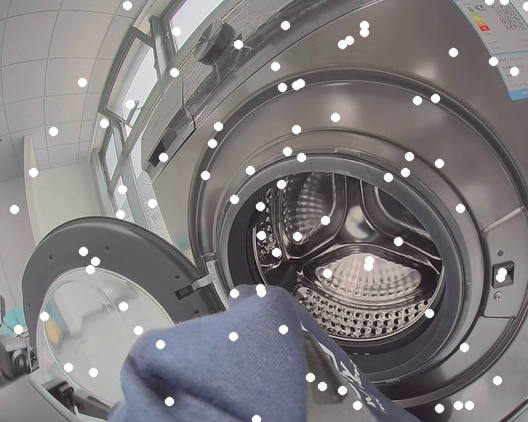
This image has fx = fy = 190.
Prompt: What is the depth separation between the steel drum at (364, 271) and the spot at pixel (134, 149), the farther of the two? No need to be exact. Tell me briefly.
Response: Just about 181 cm.

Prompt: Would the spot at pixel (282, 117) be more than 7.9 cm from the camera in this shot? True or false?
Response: true

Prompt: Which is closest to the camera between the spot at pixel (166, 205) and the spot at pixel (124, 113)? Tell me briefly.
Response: The spot at pixel (166, 205) is nearer.

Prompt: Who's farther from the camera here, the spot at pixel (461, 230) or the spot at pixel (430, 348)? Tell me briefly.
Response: The spot at pixel (430, 348) is farther.

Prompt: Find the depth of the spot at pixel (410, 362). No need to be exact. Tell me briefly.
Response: Looks like 14 cm.

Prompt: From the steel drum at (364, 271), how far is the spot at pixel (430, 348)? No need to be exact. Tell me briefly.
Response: My estimate is 32 cm.

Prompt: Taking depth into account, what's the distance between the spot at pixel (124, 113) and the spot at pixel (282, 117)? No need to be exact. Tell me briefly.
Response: That's roughly 317 cm.

